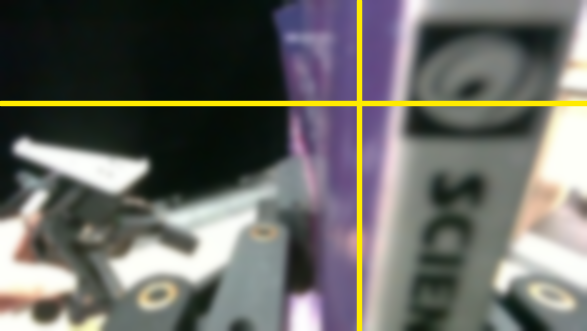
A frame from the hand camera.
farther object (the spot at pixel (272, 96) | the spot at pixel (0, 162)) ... spot at pixel (272, 96)
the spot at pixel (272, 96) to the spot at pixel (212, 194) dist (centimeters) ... 62.4
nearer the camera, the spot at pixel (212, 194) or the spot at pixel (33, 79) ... spot at pixel (33, 79)
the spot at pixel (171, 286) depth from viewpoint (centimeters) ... 6.3
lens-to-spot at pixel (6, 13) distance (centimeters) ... 86.9
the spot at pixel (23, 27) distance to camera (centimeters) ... 89.5
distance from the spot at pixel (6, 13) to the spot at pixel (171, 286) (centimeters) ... 120.6
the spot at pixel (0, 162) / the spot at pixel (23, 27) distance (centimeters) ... 43.5
